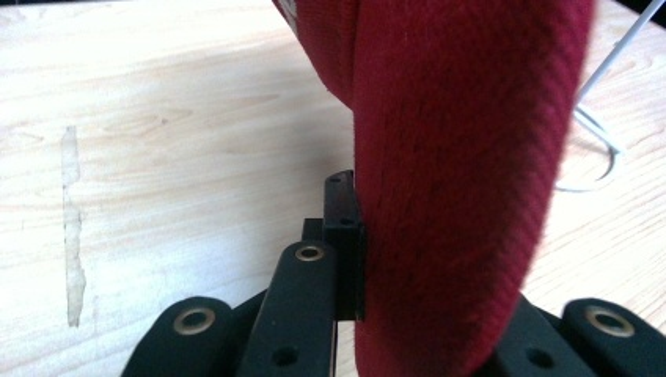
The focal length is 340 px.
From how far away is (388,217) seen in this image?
7.3 cm

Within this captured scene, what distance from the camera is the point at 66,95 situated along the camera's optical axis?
258 mm

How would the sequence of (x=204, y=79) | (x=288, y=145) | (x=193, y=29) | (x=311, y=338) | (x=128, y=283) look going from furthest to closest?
(x=193, y=29) > (x=204, y=79) > (x=288, y=145) > (x=128, y=283) > (x=311, y=338)

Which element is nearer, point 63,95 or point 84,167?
point 84,167

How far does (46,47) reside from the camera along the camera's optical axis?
289 mm

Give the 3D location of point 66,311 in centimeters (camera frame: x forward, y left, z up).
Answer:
(17.0, 13.4, -6.2)

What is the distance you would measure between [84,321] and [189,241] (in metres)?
0.062

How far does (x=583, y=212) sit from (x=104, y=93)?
0.376 metres

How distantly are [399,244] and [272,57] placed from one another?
0.293 meters

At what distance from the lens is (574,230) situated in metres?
0.240

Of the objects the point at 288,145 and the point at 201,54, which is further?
the point at 201,54

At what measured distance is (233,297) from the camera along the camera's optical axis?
184 mm

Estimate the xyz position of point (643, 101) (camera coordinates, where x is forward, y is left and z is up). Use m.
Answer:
(0.354, -0.325, 0.092)

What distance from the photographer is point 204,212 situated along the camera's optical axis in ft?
0.698

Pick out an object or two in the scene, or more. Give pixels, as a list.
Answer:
- red fabric (462, 181)

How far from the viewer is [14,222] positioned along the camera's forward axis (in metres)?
0.193

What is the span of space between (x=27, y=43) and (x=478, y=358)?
0.399m

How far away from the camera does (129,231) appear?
0.199 m
